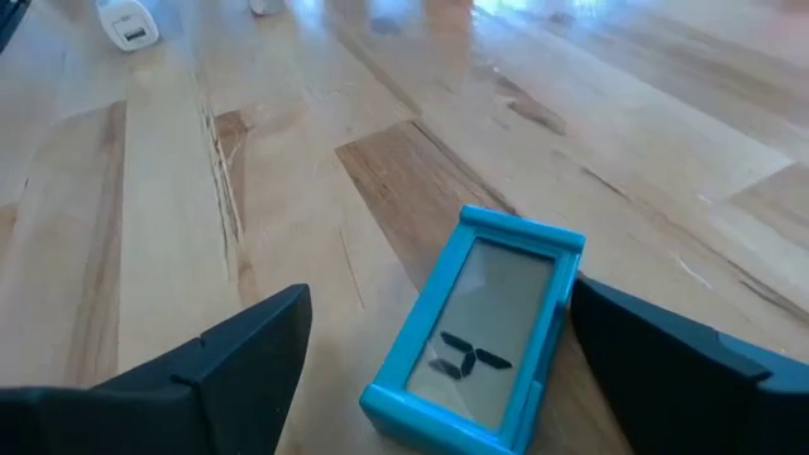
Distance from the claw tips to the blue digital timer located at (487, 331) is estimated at 1.8 cm.
